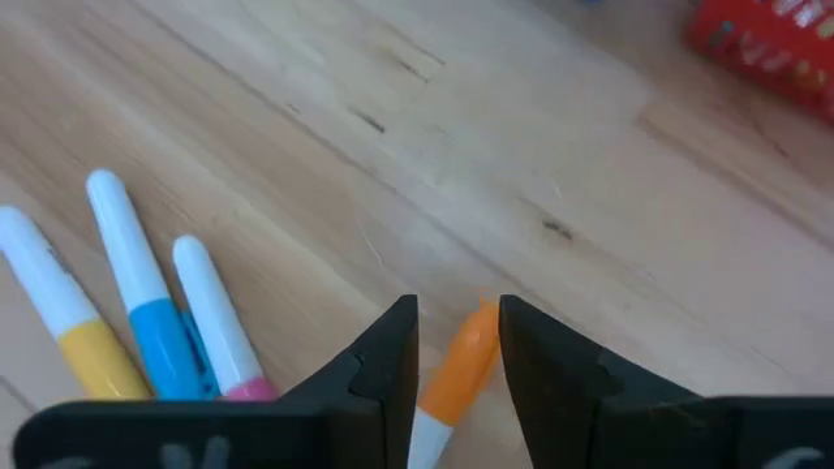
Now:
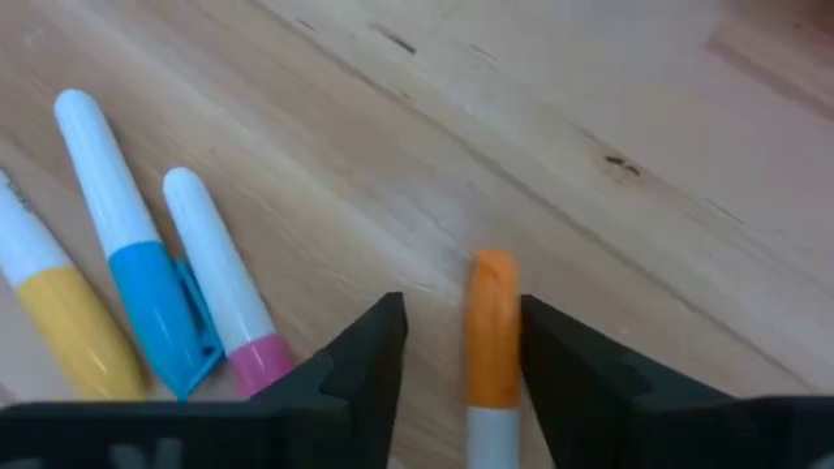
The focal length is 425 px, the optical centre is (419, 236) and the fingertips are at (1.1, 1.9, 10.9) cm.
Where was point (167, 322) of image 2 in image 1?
[175, 367]
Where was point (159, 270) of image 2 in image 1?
[169, 322]
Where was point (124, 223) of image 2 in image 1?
[142, 283]
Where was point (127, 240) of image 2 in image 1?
[144, 298]
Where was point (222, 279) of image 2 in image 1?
[222, 330]
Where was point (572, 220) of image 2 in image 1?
[515, 276]
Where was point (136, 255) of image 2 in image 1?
[151, 311]
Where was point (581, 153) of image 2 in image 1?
[524, 220]
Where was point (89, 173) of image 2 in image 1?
[114, 242]
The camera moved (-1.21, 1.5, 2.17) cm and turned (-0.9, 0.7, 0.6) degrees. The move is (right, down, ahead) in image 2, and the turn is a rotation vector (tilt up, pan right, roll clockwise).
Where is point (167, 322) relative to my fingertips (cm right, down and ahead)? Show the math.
In image 1: (175, 367)
Lens distortion: small
Corrected for the turn = (175, 367) rotated by (0.9, -0.7, -0.6) degrees = (171, 363)
Disparity in y = 363 - 322 = 41 px
Pixels from centre = 363 - 236 = 127 px
Depth = (focal length × move down - pixels from centre × move ahead) / disparity = (425 × 1.5 - 127 × 2.17) / 41 = (637.5 - 275.59) / 41 = 361.91 / 41 = 8.8 cm
Right of the camera = (x - centre x) × depth / focal length = (167 - 419) × 8.8 / 425 = -5.2 cm
Down from the camera = (y - centre y) × depth / focal length = (322 - 236) × 8.8 / 425 = 1.8 cm
From the fingertips = (right, down, depth) - fingertips = (-5.2, 1.8, 8.8) - (1.1, 1.9, 10.9) = (-6.3, -0.1, -2.1) cm
Between the fingers? no
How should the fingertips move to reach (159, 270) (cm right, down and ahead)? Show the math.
In image 1: (169, 322)
Lens distortion: small
Corrected for the turn = (169, 322) rotated by (0.9, -0.7, -0.6) degrees = (164, 318)
Disparity in y = 318 - 270 = 48 px
Pixels from centre = 318 - 236 = 82 px
Depth = (focal length × move down - pixels from centre × move ahead) / disparity = (425 × 1.5 - 82 × 2.17) / 48 = (637.5 - 177.94) / 48 = 459.56 / 48 = 9.6 cm
Right of the camera = (x - centre x) × depth / focal length = (159 - 419) × 9.6 / 425 = -5.9 cm
Down from the camera = (y - centre y) × depth / focal length = (270 - 236) × 9.6 / 425 = 0.8 cm
From the fingertips = (right, down, depth) - fingertips = (-5.9, 0.8, 9.6) - (1.1, 1.9, 10.9) = (-7.0, -1.1, -1.3) cm
Between the fingers? no
